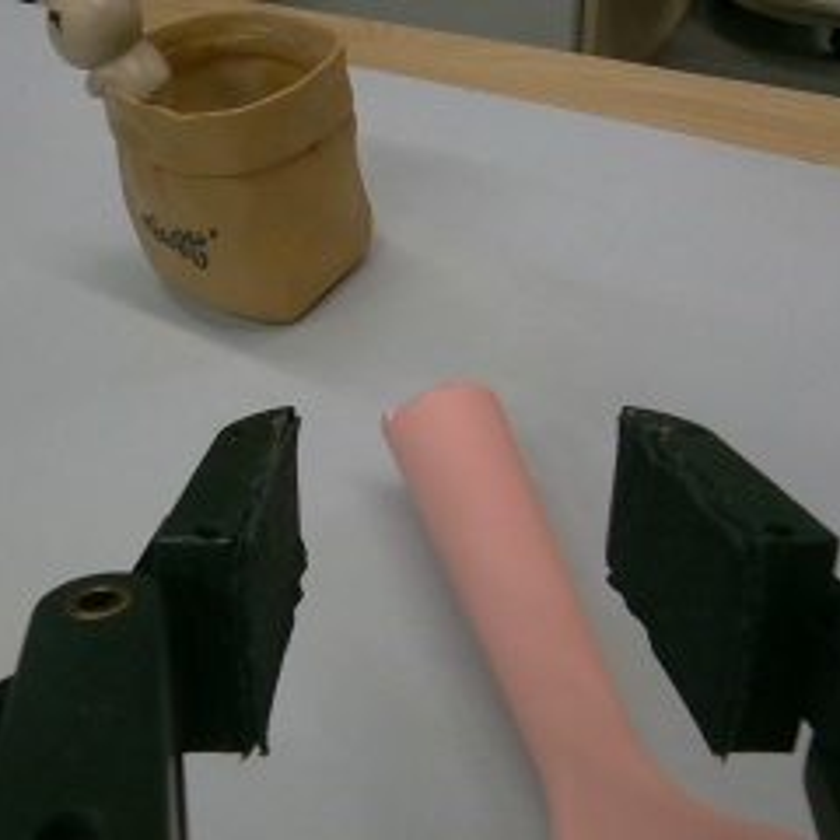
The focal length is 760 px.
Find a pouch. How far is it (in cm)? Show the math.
Pixel: (246, 176)
Endpoints: (125, 186), (353, 152)
Span in pixels = √((353 - 125)² + (186 - 152)²) = 231 px
Real span ≈ 7.2 cm
Distance from the camera = focal length · real span / span in pixels = 760 · 7.2 / 231 = 23.7 cm
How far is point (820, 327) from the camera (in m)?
0.230
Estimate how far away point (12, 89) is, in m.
0.415
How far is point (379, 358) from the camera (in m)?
0.242
